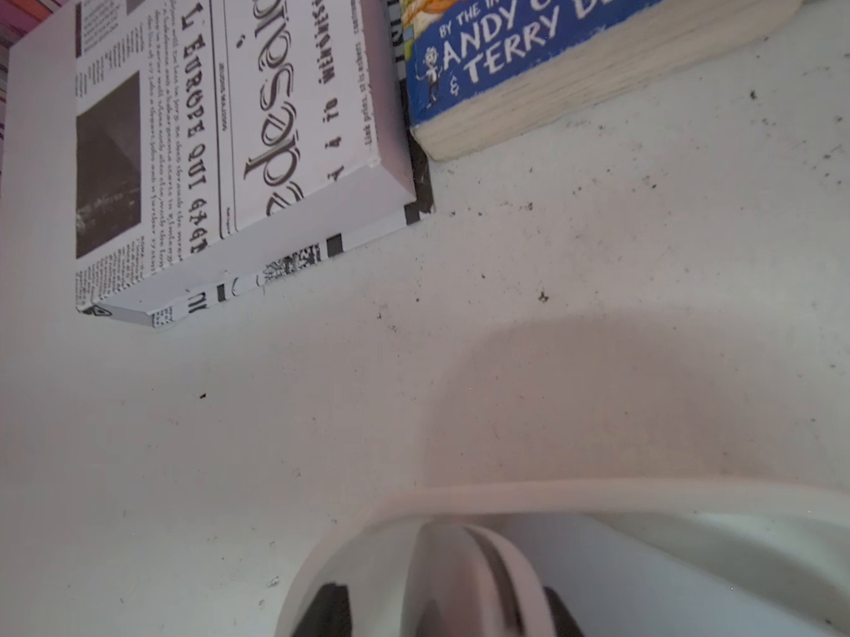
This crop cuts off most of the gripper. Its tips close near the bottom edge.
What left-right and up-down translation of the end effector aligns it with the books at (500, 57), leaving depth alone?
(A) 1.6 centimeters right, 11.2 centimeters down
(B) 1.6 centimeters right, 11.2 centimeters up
(B) 1.6 centimeters right, 11.2 centimeters up
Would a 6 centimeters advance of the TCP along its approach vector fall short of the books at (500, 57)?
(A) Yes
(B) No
(A) Yes
